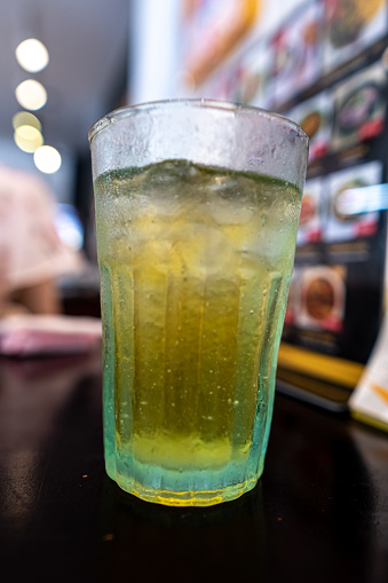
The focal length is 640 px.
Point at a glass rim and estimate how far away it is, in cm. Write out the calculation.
Position in the image: (196, 104)
Edges: (100, 118), (306, 134)
Span in the image = sqrt((306 - 100)**2 + (134 - 118)**2) = 207 px
Actual span ~ 7.0 cm
Depth = focal length * actual span / span in the image = 640 * 7.0 / 207 = 21.6 cm
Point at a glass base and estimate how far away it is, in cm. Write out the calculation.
Position in the image: (182, 479)
Edges: (108, 474), (252, 488)
Span in the image = sqrt((252 - 108)**2 + (488 - 474)**2) = 145 px
Actual span ~ 4.8 cm
Depth = focal length * actual span / span in the image = 640 * 4.8 / 145 = 21.2 cm
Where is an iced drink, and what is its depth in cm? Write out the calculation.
Position in the image: (190, 324)
Edges: (183, 503), (197, 163)
Span in the image = sqrt((197 - 183)**2 + (503 - 163)**2) = 340 px
Actual span ~ 11.5 cm
Depth = focal length * actual span / span in the image = 640 * 11.5 / 340 = 21.6 cm
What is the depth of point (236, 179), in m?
0.211
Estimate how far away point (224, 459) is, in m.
0.214
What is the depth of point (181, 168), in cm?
20.9
